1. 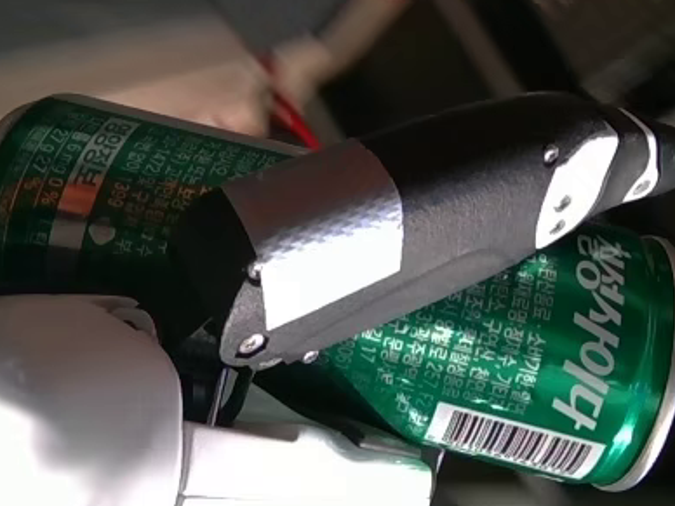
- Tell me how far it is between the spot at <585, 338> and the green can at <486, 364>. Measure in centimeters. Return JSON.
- {"result_cm": 1.8}
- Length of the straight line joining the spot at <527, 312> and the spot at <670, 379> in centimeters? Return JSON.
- {"result_cm": 2.9}
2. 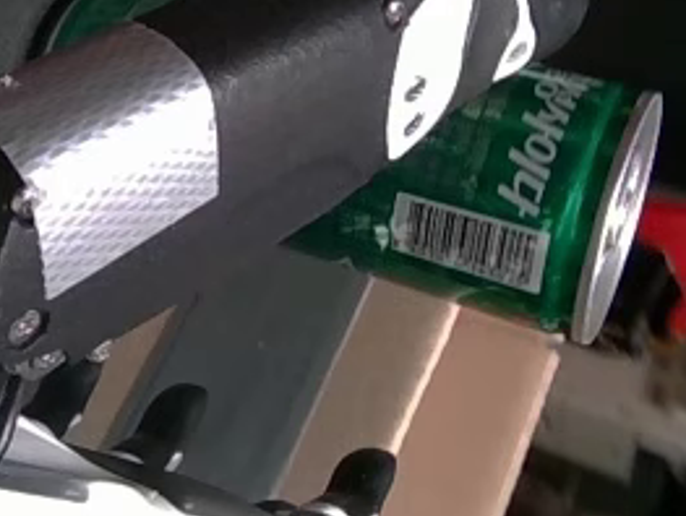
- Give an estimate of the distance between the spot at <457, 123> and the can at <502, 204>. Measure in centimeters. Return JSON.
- {"result_cm": 1.7}
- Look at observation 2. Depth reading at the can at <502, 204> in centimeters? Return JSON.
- {"result_cm": 19.7}
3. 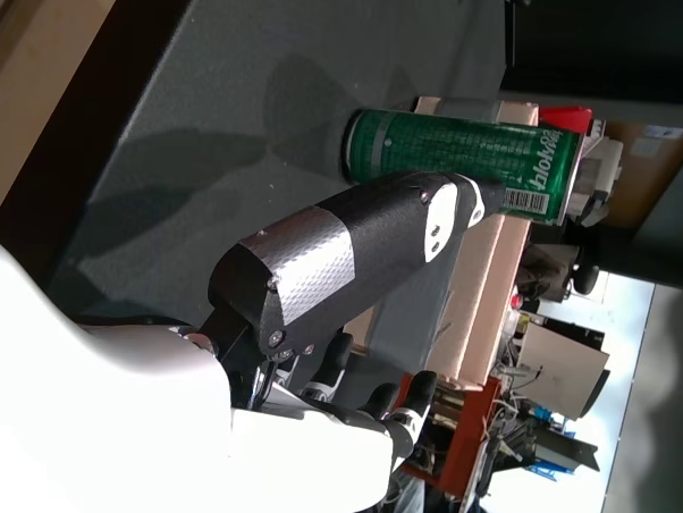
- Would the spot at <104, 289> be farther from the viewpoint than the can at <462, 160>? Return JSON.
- {"result": false}
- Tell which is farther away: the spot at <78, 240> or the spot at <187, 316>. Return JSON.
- {"result": "spot at <187, 316>"}
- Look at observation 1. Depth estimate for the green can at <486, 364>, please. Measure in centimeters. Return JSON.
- {"result_cm": 11.9}
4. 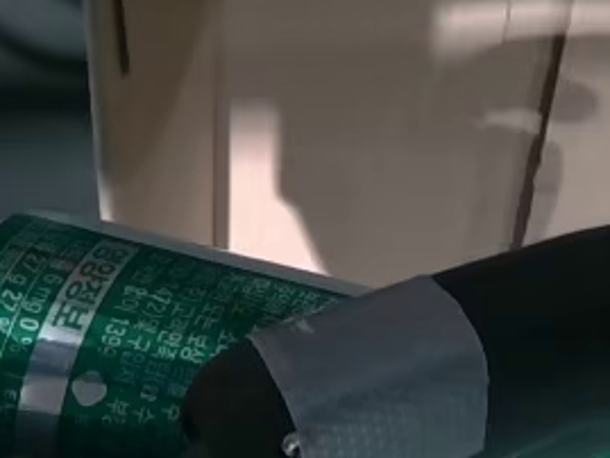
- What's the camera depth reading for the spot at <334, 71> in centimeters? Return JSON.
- {"result_cm": 30.8}
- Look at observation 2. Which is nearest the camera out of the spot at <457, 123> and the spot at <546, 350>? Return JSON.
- {"result": "spot at <457, 123>"}
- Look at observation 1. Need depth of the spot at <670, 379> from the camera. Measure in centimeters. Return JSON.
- {"result_cm": 12.2}
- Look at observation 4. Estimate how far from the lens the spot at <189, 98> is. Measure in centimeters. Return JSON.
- {"result_cm": 29.1}
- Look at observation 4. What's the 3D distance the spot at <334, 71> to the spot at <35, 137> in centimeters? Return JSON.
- {"result_cm": 11.3}
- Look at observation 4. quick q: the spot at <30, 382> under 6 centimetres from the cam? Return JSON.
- {"result": false}
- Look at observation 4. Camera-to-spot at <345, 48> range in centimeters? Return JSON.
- {"result_cm": 30.4}
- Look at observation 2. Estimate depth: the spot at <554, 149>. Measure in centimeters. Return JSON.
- {"result_cm": 19.5}
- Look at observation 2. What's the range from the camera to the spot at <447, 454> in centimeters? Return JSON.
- {"result_cm": 45.4}
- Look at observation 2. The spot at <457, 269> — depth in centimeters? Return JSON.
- {"result_cm": 20.6}
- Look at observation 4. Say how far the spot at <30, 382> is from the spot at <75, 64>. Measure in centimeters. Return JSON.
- {"result_cm": 21.7}
